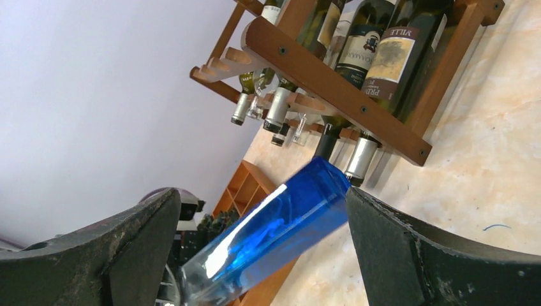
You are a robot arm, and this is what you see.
**Depth estimate for the point at (x=120, y=233), please. Give it in centimetres. Return JSON.**
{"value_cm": 8.7}

**Depth estimate for the point at (x=95, y=234), please. Give it in centimetres. Return JSON.**
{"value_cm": 8.3}

**Depth estimate for the point at (x=206, y=239), please. Give it in centimetres. Return JSON.**
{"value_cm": 46.9}

**Depth estimate for the point at (x=133, y=229), please. Give it in centimetres. Return JSON.**
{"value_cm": 9.5}

